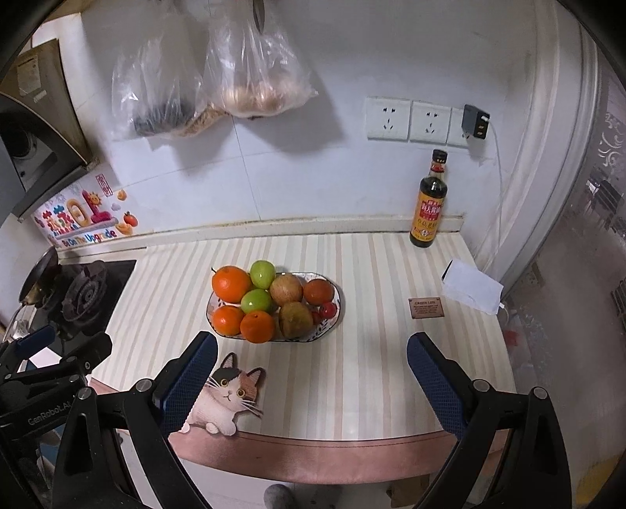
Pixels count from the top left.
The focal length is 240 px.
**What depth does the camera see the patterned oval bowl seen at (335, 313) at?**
44.8 cm

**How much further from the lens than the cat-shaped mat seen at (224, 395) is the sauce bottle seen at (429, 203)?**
8.7 cm

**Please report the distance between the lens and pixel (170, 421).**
6.3 cm

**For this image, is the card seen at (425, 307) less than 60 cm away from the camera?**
yes

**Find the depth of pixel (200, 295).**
54.1 cm

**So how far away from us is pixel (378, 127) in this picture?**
41.3 cm

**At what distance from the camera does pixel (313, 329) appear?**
45.0 cm

